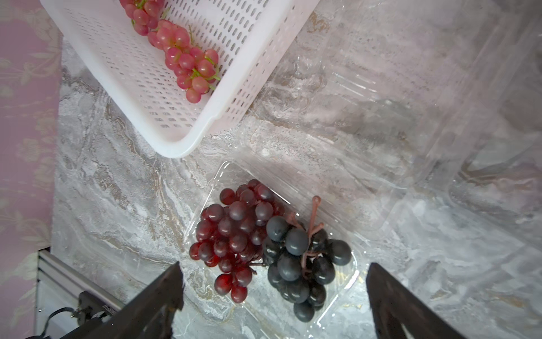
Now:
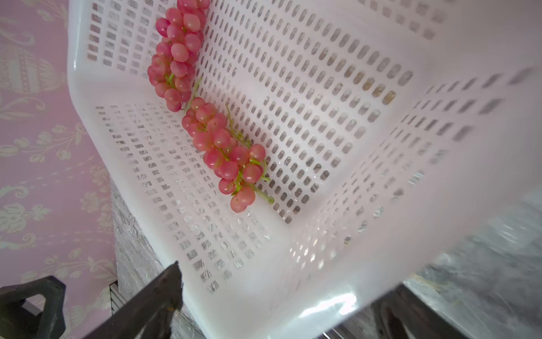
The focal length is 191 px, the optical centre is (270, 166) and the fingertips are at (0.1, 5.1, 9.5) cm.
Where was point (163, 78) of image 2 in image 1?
[133, 1]
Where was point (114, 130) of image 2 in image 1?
[84, 30]
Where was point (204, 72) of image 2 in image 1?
[172, 4]
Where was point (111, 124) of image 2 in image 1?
[81, 25]
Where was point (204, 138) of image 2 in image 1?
[167, 35]
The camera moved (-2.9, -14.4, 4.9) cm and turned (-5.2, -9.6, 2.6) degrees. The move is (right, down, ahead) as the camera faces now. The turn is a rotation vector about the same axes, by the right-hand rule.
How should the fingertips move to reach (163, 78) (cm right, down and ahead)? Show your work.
In image 1: (133, 1)
Lens distortion: small, but non-square pixels can throw off triangulation
Depth ≈ 24.8 cm
Right of the camera ≈ -14.1 cm
Down from the camera ≈ -10.6 cm
From the fingertips = (right, down, depth) − fingertips = (-14.1, -10.6, 24.8) − (0.1, 5.1, 9.5) = (-14.2, -15.7, 15.3) cm
Between the fingers? no
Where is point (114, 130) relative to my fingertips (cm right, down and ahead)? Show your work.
In image 1: (84, 30)
Lens distortion: small, but non-square pixels can throw off triangulation
Depth ≈ 22.2 cm
Right of the camera ≈ -18.3 cm
Down from the camera ≈ -3.8 cm
From the fingertips = (right, down, depth) − fingertips = (-18.3, -3.8, 22.2) − (0.1, 5.1, 9.5) = (-18.4, -8.9, 12.7) cm
Between the fingers? no
